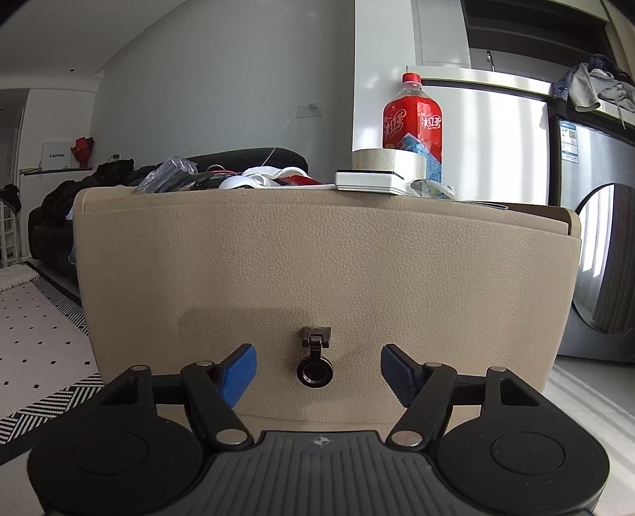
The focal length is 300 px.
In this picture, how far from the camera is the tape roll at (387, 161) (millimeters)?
About 285mm
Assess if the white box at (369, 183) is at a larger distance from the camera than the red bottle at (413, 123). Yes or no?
No
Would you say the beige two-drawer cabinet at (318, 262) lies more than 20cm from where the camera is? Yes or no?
No
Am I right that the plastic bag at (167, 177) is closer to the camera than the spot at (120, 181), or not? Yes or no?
Yes
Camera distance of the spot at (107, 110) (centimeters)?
About 249cm
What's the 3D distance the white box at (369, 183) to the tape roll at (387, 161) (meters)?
About 0.14m
